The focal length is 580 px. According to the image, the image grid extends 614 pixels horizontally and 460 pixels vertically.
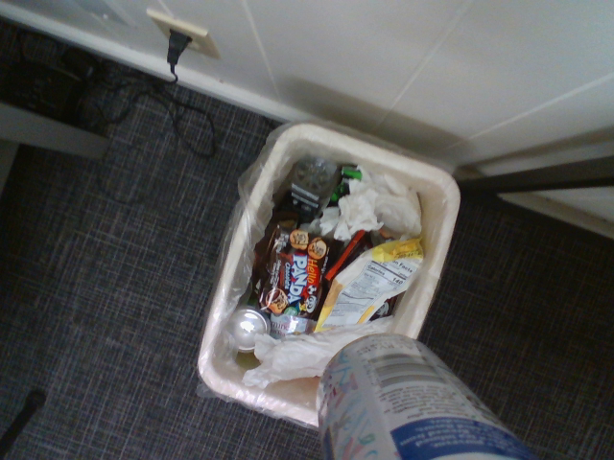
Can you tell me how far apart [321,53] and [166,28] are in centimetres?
24.0

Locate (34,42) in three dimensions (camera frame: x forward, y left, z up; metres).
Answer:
(1.022, 0.478, 0.318)

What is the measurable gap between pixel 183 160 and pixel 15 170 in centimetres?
29.1

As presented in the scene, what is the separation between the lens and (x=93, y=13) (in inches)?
30.70

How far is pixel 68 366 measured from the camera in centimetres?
104.5

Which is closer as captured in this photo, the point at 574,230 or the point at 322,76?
the point at 322,76

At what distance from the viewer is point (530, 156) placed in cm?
65.7

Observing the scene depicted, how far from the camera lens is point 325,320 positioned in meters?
0.695

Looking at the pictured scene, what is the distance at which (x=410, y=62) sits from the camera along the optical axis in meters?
0.486

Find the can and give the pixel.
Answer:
(403, 403)

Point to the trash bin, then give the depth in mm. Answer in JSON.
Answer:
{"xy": [436, 205], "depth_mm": 662}

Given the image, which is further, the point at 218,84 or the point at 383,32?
the point at 218,84

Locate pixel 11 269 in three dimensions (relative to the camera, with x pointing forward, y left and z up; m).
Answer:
(1.037, 0.523, -0.080)

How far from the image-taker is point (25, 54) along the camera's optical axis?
3.369ft

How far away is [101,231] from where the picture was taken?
103.5 cm

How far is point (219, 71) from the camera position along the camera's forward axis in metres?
0.854

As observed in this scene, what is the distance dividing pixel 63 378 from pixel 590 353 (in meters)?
0.931

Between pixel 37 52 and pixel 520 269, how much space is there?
36.35 inches
